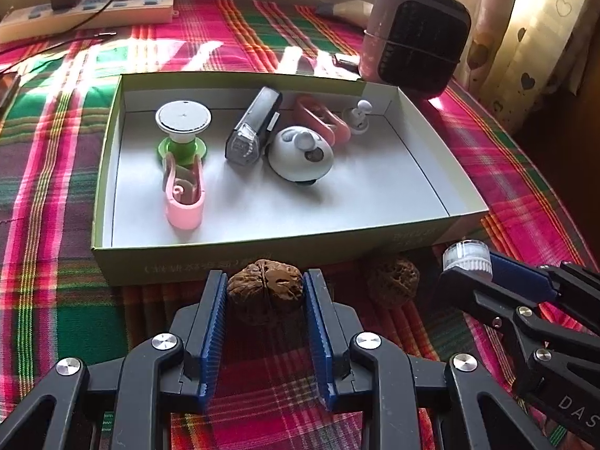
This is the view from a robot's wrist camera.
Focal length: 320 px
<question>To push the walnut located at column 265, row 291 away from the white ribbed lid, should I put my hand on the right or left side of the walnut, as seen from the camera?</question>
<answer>right</answer>
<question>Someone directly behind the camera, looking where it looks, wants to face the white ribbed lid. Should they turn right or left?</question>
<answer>right</answer>
